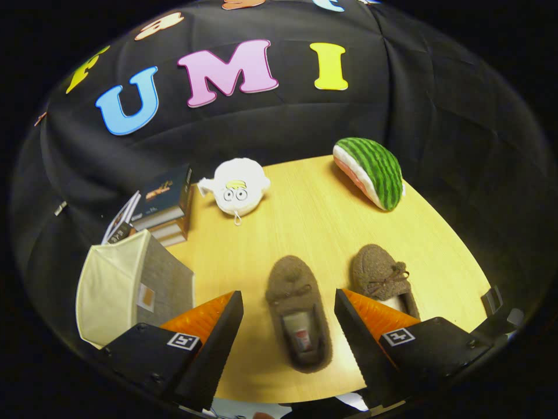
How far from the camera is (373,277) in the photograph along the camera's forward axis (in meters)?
0.245

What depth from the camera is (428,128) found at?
0.603m

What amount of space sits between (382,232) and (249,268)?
1.035 ft

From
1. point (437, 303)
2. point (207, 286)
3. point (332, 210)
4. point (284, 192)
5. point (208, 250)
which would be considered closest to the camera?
point (437, 303)

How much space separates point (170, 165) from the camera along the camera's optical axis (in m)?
0.722

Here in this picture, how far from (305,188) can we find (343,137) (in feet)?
1.596

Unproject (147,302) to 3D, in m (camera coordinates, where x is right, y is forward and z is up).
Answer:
(-0.182, 0.183, -0.141)

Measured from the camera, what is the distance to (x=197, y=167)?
2.528 feet

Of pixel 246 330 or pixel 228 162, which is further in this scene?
pixel 228 162

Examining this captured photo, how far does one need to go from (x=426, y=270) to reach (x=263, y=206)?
453 millimetres

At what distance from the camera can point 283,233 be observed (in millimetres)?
449

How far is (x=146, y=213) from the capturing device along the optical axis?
0.408m

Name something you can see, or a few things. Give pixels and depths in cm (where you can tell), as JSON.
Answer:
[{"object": "storage box", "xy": [130, 285]}, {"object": "wooden table", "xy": [314, 210], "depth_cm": 49.7}, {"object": "watermelon-slice cushion", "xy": [372, 170], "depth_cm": 41.8}, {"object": "white plush toy", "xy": [234, 185], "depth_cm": 47.4}]

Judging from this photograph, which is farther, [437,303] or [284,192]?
[284,192]

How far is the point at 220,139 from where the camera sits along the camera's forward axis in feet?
2.347

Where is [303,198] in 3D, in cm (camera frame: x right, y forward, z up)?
(6.9, 54.4, 3.8)

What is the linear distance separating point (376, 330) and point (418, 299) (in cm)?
29.4

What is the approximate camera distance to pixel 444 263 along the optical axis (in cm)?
27.7
